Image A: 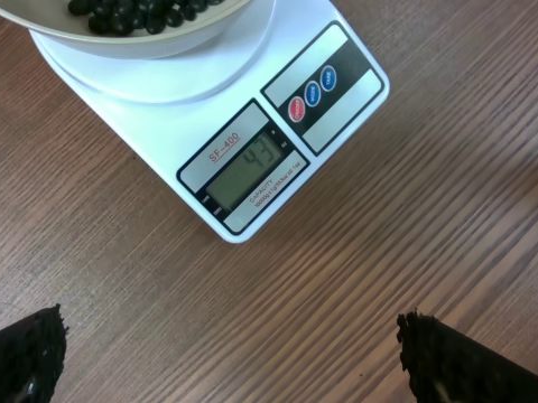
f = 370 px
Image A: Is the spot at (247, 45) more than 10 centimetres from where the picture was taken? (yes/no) yes
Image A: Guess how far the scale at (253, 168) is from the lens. Close to 22.6 centimetres.
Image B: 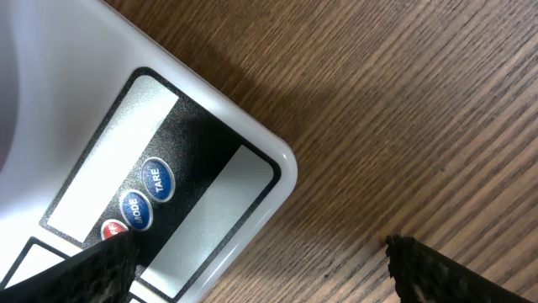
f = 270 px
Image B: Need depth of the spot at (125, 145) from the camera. Around 8.7 centimetres.
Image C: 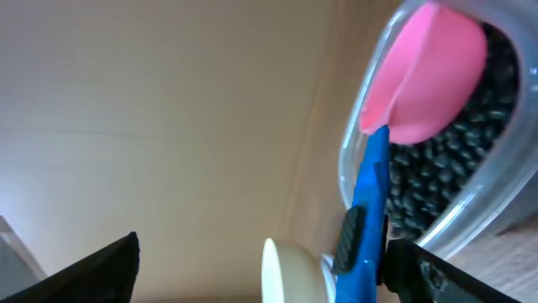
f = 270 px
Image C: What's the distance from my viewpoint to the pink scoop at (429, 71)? 12.7 centimetres, roughly.
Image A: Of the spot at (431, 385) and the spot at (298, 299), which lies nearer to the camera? The nearer one is the spot at (431, 385).
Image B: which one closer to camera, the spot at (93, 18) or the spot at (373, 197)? the spot at (93, 18)
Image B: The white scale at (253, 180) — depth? Roughly 8.9 centimetres.
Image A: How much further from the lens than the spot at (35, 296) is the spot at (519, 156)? My estimate is 6.9 centimetres.
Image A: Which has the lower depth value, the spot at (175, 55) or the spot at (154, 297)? The nearer one is the spot at (175, 55).
